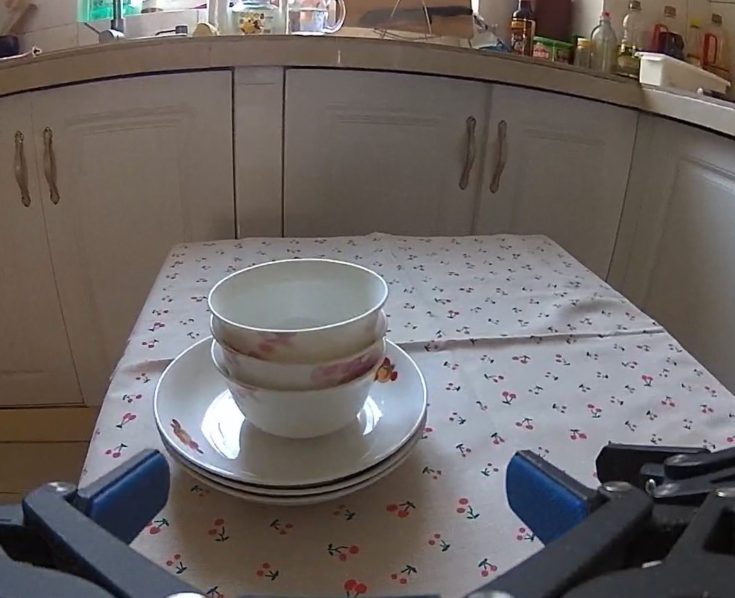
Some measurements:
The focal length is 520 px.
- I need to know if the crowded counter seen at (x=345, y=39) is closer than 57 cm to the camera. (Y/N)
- N.
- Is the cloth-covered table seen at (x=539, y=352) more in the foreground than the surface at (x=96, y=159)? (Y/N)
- Y.
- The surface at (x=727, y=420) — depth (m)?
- 0.379 m.
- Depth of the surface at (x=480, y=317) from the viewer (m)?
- 0.535 m.
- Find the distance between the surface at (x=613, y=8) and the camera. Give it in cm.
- 109.6 cm.
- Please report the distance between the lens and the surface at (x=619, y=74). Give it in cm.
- 114.7 cm.
